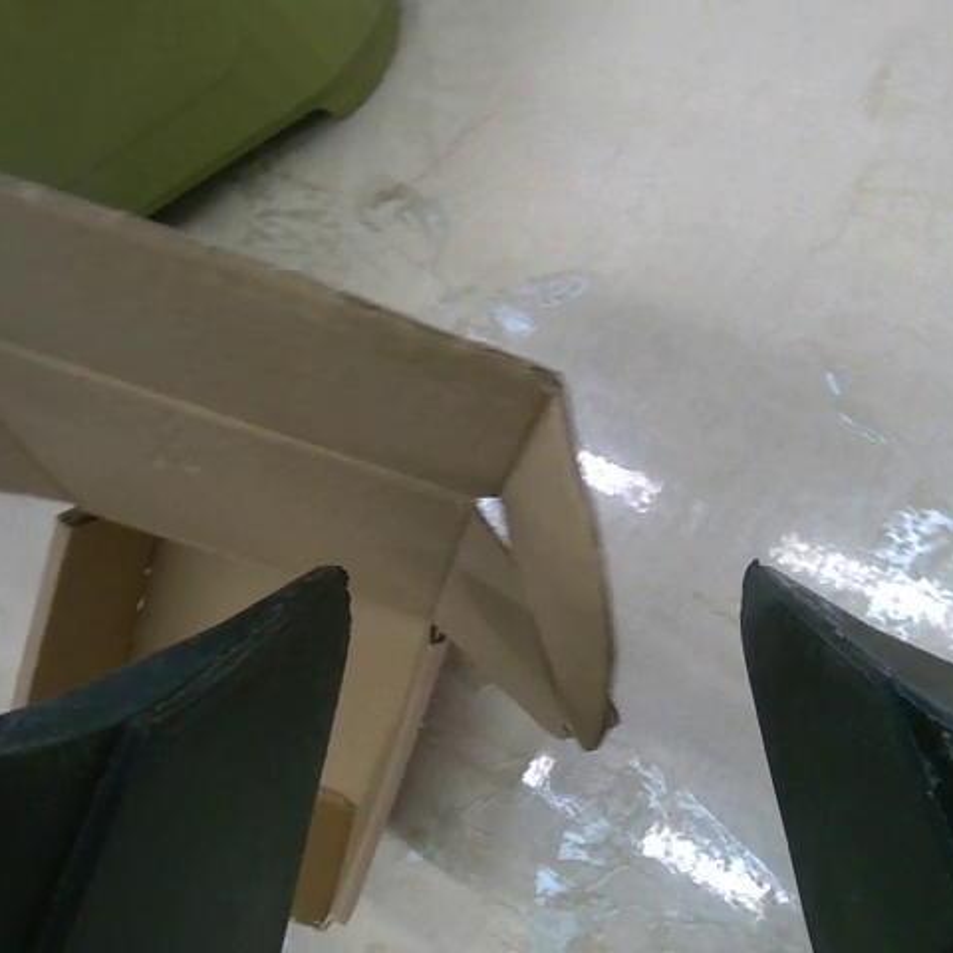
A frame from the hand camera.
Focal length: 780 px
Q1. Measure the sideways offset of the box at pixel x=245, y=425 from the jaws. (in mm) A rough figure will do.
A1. Left 50 millimeters

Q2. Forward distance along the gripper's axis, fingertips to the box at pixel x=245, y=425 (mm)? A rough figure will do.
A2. 10 millimeters

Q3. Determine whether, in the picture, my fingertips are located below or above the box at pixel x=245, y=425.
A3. Below

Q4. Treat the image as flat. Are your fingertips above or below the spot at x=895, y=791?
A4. Above

